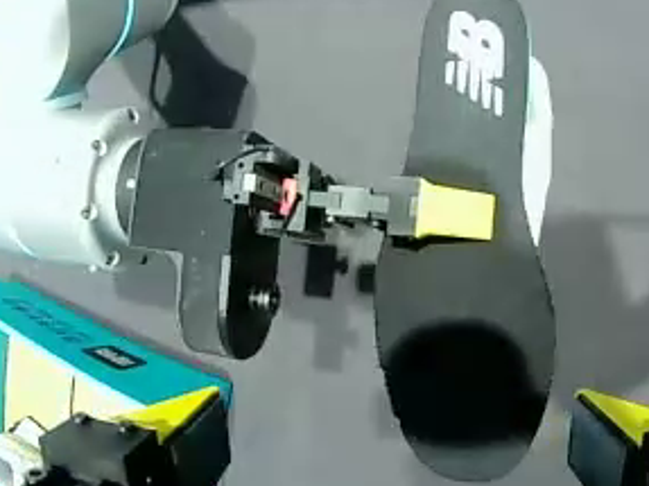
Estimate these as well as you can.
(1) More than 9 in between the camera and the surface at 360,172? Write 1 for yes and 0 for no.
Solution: 1
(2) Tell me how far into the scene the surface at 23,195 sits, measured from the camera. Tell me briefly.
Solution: The depth of the surface at 23,195 is 9.4 in.
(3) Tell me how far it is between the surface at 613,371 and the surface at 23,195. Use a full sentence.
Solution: A straight line from the surface at 613,371 to the surface at 23,195 would be 20.1 in long.
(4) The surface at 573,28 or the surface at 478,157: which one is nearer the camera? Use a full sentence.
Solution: Looking at the surface at 573,28 and the surface at 478,157, what sits nearer the lens is the surface at 478,157.
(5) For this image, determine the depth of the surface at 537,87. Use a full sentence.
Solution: Seen from the camera, the surface at 537,87 lies at a depth of 13.8 in.
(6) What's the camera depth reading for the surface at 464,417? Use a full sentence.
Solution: From where the picture was taken, the surface at 464,417 is about 8.4 in away.
